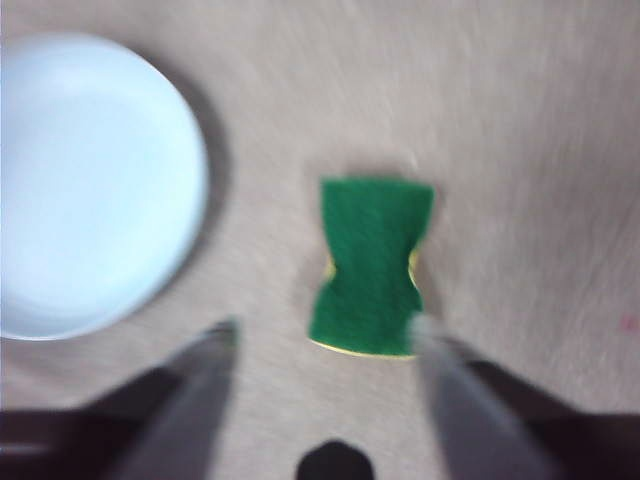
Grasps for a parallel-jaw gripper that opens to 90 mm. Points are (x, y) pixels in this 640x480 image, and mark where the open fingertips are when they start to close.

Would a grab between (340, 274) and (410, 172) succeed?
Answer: No

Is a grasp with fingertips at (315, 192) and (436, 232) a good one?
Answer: Yes

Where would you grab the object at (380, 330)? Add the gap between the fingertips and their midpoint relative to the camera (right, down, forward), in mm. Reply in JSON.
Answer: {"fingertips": [[312, 264], [436, 275]], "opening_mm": 76, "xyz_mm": [28, 19, 276]}

